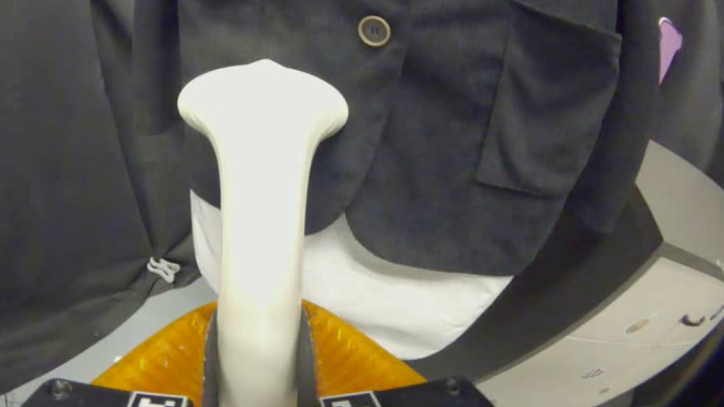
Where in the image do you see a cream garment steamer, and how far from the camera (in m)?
[259, 205], 0.129 m

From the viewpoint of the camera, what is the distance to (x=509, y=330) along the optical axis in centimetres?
41.4

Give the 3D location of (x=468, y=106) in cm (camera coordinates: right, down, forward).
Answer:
(7.7, -7.2, 22.2)

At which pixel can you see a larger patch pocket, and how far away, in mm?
(550, 98), 202 mm

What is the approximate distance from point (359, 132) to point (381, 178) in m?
0.048

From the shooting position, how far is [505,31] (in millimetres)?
186

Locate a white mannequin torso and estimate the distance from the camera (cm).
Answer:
(405, 296), 34.1 cm

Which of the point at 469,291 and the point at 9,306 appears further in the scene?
the point at 9,306

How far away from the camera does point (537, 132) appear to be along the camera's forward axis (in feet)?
0.712

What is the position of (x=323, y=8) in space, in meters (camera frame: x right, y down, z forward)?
(-0.018, -0.151, 0.200)

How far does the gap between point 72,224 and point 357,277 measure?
3.147 feet

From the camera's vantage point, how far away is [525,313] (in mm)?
397

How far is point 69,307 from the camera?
0.872 metres

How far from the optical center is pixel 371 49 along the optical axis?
21.0 centimetres

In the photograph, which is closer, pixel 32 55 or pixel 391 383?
pixel 391 383

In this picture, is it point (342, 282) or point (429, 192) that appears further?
point (342, 282)

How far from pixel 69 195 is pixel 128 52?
0.512m

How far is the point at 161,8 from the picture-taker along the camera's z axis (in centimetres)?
23.0

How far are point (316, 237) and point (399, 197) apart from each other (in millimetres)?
90

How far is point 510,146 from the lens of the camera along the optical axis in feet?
0.745

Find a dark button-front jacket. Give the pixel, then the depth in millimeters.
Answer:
[426, 24], 195 millimeters
